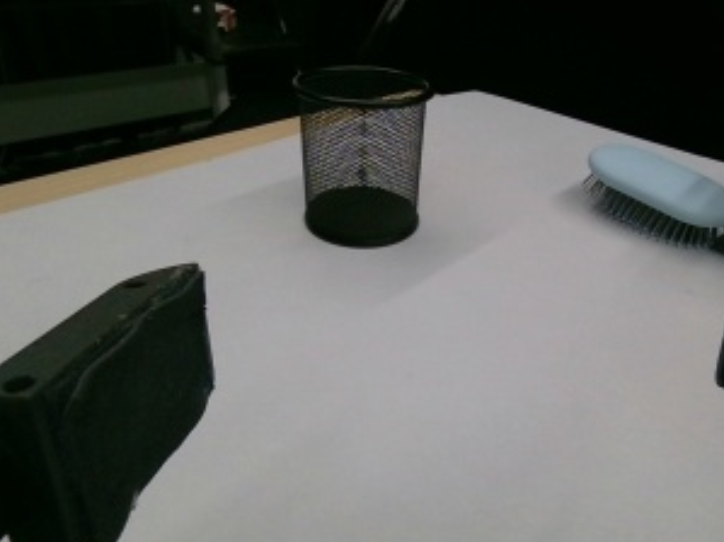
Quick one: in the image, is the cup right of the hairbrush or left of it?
left
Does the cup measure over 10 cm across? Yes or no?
No
